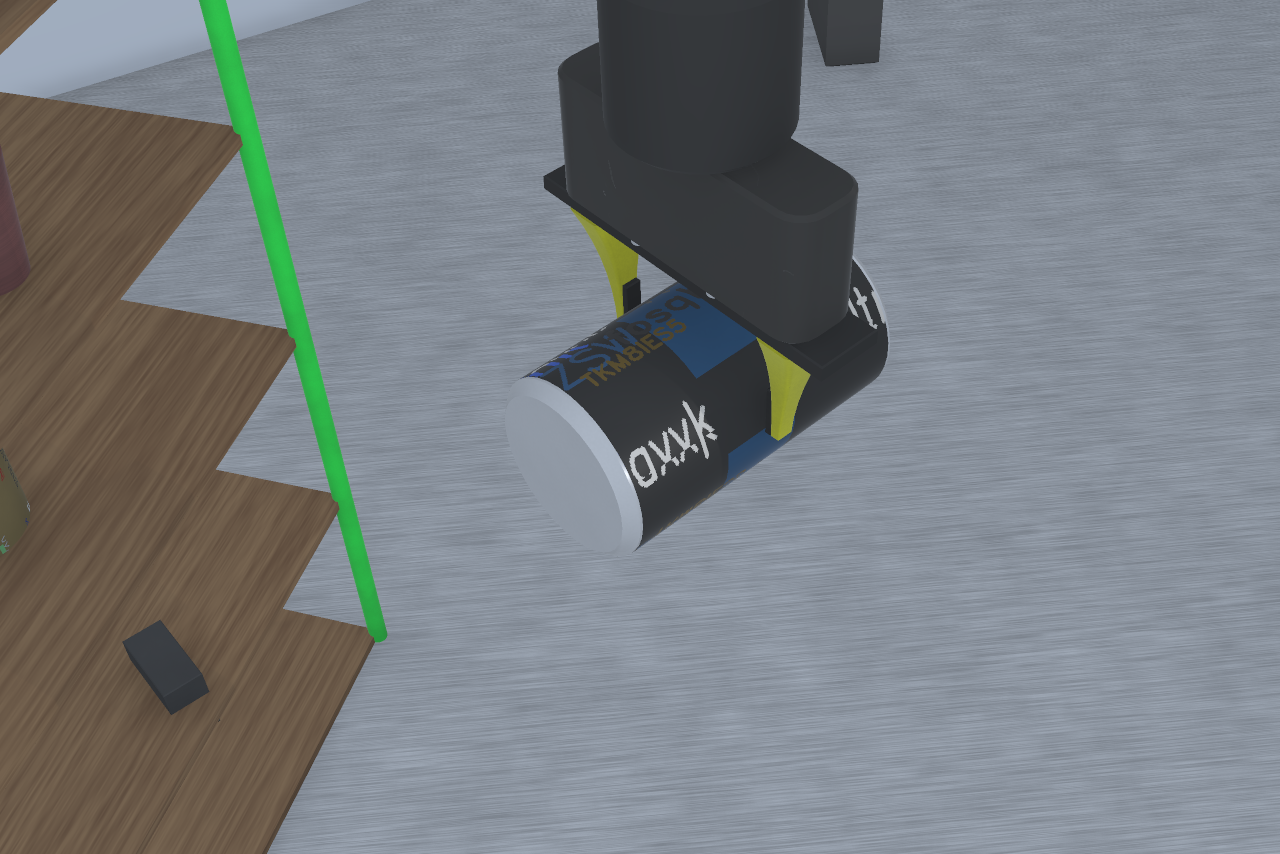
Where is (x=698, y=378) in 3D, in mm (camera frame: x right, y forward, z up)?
(18, 496, 15)

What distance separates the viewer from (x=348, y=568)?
5.273ft

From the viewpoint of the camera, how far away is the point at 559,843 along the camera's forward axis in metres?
1.38

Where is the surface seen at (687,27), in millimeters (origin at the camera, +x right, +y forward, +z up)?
(12, 404, 101)

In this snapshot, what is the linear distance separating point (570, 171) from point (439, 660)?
3.539ft

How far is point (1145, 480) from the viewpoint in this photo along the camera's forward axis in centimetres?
164.4

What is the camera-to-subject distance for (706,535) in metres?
1.62

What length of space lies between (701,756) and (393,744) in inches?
11.11

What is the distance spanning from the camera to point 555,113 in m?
2.16

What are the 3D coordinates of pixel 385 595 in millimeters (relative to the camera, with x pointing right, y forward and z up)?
(-253, 1580, -167)

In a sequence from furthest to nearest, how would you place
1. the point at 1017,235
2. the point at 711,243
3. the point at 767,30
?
the point at 1017,235, the point at 711,243, the point at 767,30

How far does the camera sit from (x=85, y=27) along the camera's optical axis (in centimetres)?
220.7

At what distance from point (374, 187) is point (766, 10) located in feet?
5.61

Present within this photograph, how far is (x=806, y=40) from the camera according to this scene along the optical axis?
7.426 ft

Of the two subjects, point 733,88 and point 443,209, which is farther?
point 443,209

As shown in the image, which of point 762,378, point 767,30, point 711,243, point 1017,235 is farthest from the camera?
point 1017,235

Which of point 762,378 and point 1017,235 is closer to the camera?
point 762,378

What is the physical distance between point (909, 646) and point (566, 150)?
3.579 ft

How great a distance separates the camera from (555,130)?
2.13 meters

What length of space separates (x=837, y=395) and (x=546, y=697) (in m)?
1.00

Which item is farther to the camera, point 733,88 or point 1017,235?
point 1017,235

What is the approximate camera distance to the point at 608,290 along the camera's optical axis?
189.5 cm

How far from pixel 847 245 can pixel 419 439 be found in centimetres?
132.4
